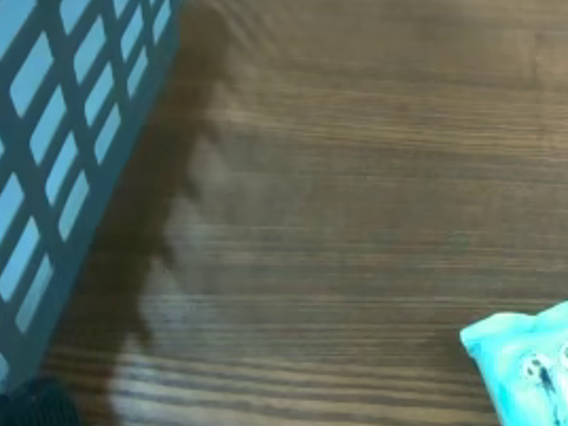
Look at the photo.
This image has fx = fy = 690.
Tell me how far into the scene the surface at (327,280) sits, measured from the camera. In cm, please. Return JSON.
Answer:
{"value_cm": 30.8}
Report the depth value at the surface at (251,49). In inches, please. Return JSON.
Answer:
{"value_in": 15.6}
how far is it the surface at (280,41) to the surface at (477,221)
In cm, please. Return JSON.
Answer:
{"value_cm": 16.0}
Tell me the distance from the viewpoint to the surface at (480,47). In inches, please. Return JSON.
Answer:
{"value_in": 15.2}
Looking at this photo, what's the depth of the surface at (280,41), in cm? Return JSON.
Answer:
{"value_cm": 39.9}
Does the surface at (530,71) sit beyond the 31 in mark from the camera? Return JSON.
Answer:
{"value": false}
